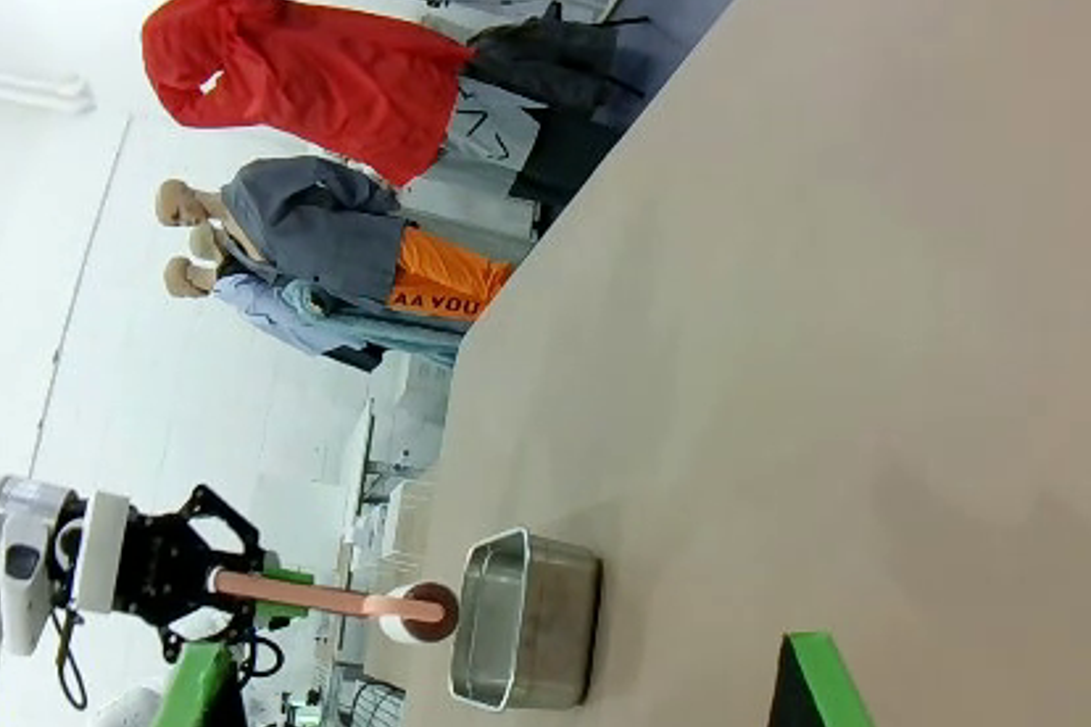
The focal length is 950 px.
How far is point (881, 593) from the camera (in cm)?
34.6
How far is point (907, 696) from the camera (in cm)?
31.5
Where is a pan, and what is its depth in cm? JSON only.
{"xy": [528, 617], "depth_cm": 59.6}
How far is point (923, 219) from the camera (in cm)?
36.5
